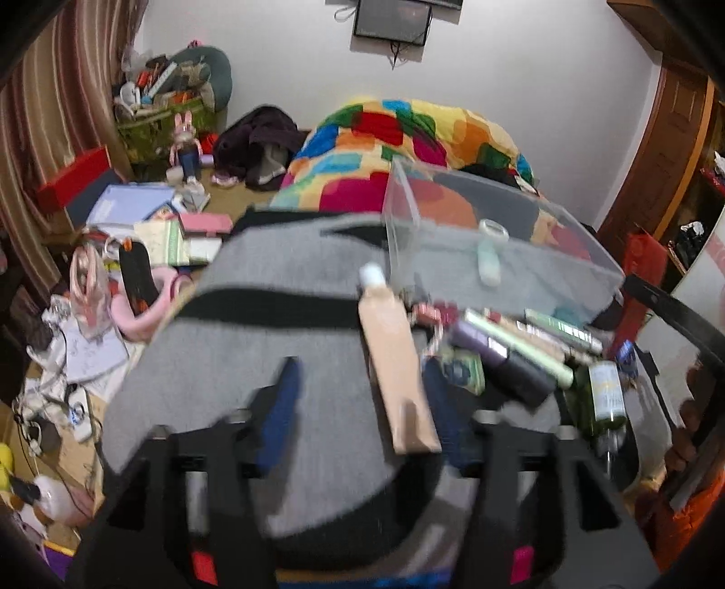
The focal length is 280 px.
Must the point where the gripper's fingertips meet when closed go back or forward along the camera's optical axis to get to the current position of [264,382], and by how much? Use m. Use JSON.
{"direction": "forward", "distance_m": 0.021}

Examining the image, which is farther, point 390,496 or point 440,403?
point 390,496

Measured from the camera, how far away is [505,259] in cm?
18.8

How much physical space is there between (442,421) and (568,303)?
0.745 feet

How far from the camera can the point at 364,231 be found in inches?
11.17

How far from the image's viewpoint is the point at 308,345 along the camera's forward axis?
177 millimetres

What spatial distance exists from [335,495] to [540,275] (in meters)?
0.216

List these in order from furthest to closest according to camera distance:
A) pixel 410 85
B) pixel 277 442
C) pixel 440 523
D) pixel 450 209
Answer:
pixel 410 85
pixel 450 209
pixel 440 523
pixel 277 442

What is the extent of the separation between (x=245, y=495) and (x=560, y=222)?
42.8 cm

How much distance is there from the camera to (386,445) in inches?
5.30

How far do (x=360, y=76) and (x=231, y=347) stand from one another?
1716 millimetres

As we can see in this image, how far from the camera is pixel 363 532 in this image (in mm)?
95

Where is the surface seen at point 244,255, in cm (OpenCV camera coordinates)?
(-10.9, -3.4, 23.7)

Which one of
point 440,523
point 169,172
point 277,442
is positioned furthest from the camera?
point 169,172

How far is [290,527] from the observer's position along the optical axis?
0.302 feet

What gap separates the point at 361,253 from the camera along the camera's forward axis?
257 millimetres

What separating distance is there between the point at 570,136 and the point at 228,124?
2403 millimetres

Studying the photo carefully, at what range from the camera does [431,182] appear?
300 millimetres

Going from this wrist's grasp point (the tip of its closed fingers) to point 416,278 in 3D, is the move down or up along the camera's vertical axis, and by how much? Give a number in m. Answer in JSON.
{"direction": "up", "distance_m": 0.045}

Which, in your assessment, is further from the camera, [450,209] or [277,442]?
[450,209]

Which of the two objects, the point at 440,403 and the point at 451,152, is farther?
the point at 451,152

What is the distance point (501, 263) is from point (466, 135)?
810 millimetres

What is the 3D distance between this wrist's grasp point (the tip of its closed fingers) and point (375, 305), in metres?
0.066

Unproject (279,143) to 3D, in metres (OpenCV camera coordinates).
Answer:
(-0.267, -0.476, 0.771)

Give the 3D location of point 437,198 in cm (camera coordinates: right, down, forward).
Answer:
(9.0, -11.3, 31.4)

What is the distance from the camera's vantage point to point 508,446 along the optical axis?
0.198 feet

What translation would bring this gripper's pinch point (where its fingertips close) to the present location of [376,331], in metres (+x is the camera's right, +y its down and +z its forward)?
(0.009, -0.010, 0.045)
